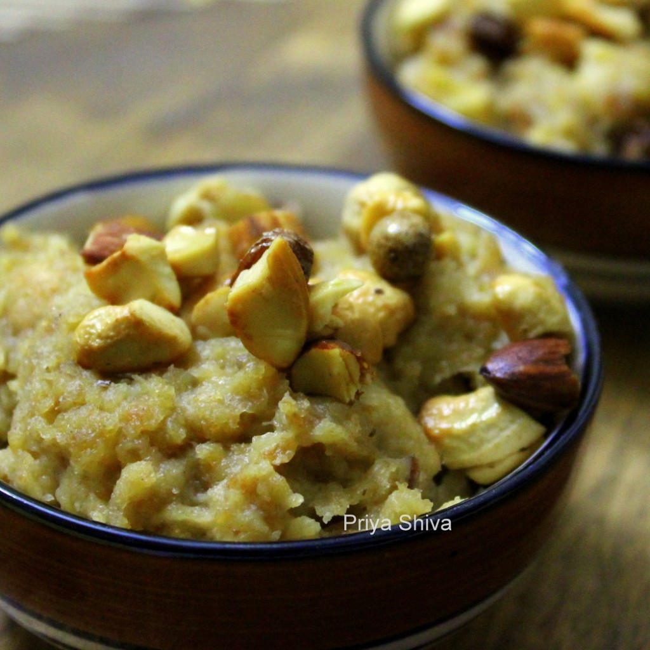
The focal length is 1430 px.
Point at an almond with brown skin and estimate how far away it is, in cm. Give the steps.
Pixel: (534, 376)
Opposite edges: (487, 361), (579, 387)
Apparent span = √((579 − 487)² + (387 − 361)²) = 96 px
True span ≈ 1.3 cm
Depth = focal length × true span / apparent span = 1430 × 1.3 / 96 = 19.4 cm
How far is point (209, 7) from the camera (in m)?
0.412
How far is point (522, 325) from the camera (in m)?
0.207
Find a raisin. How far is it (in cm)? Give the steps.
Pixel: (494, 35)
Opposite edges: (471, 20), (516, 50)
Apparent span = √((516 − 471)² + (50 − 20)²) = 54 px
True span ≈ 1.2 cm
Depth = focal length × true span / apparent span = 1430 × 1.2 / 54 = 31.8 cm
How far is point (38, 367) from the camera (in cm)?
19.2
